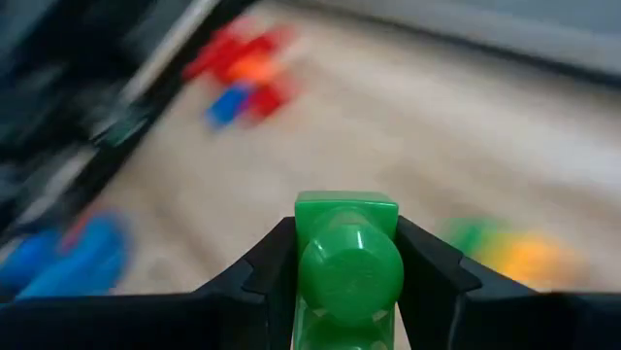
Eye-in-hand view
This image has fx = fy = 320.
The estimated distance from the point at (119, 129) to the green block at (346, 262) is 22.7 in.
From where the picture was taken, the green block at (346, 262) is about 2.9 in away.
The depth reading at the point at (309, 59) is 16.5 in.
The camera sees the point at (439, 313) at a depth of 2.6 in.
